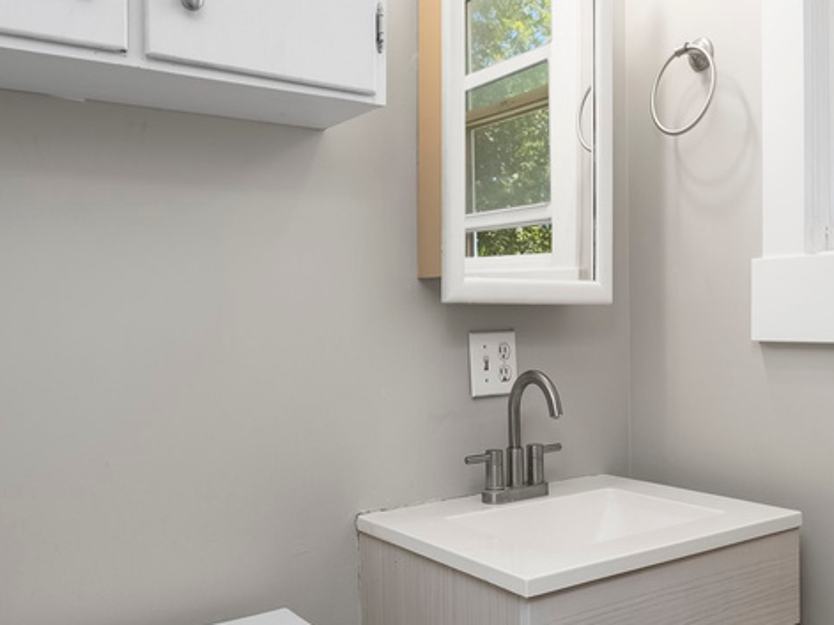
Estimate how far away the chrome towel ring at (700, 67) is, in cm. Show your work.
Opposite edges: (703, 37), (664, 136)
Real size ≈ 20.5 cm
Apparent size = √((703 − 664)² + (136 − 37)²) = 106 px
Focal length ≈ 880 px
Depth = focal length × real size / apparent size = 880 × 20.5 / 106 = 170.2 cm
